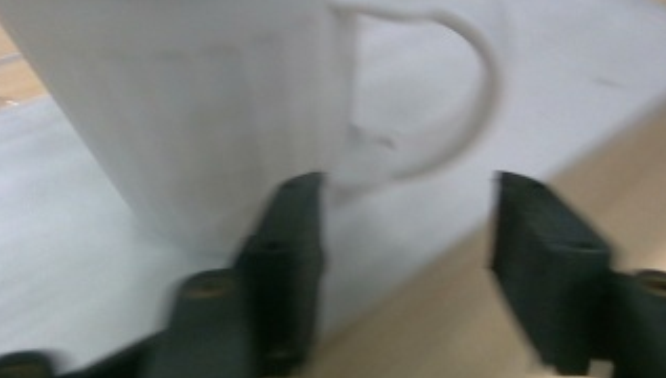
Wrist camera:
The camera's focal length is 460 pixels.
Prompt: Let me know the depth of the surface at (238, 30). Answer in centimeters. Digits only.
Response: 9.5

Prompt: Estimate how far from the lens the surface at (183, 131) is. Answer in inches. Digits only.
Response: 4.4

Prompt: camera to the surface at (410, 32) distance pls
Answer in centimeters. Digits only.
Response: 23.6

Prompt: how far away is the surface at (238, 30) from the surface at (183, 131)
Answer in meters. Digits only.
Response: 0.030

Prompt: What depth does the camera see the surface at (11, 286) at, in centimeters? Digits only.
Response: 15.2

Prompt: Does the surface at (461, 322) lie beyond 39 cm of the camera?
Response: nope

